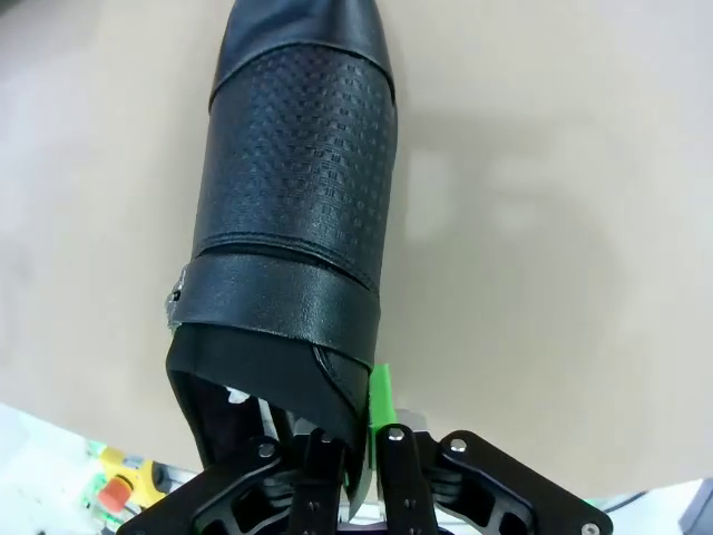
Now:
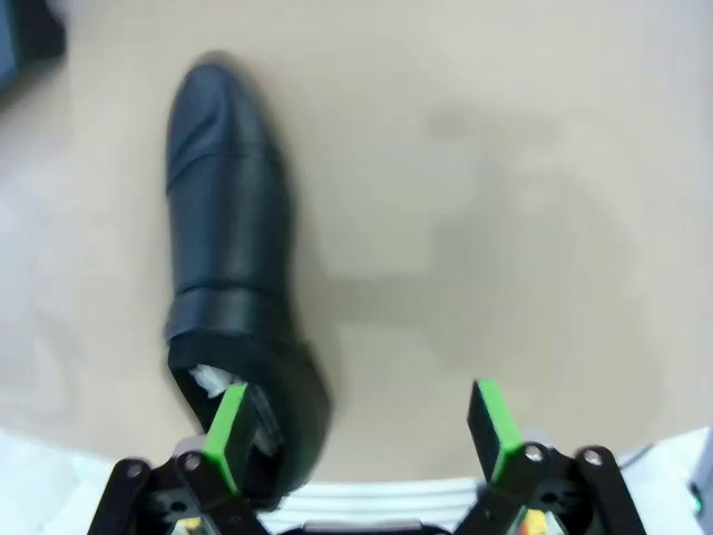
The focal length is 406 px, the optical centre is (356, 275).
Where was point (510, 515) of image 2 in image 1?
on the gripper
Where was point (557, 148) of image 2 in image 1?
[686, 162]
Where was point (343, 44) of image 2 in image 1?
out of view
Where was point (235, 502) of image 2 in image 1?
on the gripper
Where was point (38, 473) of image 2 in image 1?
out of view
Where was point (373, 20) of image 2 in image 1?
out of view
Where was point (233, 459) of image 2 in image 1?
on the gripper
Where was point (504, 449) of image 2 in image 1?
on the gripper
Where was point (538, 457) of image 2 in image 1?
on the gripper
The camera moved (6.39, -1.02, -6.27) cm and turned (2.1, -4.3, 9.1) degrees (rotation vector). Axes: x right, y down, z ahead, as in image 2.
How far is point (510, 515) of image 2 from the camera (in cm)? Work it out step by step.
In image 1: it moves with the camera, so can't triangulate
Estimated depth ~ 7.2 cm
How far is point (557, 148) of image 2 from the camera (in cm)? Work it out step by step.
In image 1: (686, 162)
Lens distortion: too large to triangulate
Estimated depth ~ 22.0 cm
